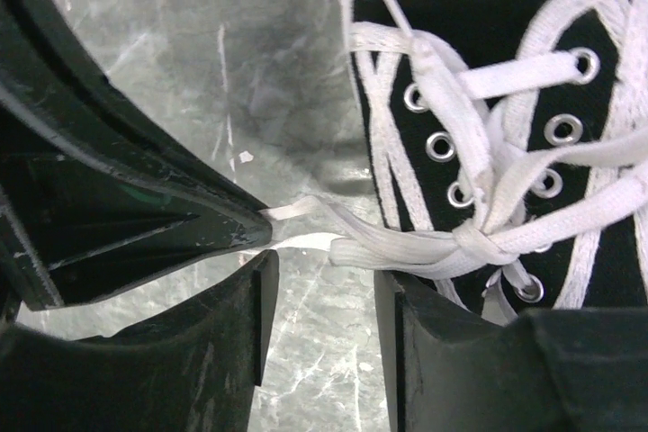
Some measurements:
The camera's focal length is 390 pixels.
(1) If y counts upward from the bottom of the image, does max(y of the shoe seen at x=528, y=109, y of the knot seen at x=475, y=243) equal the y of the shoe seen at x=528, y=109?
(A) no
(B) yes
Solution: (B) yes
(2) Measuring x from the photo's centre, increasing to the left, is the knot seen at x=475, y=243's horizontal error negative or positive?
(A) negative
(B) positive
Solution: (A) negative
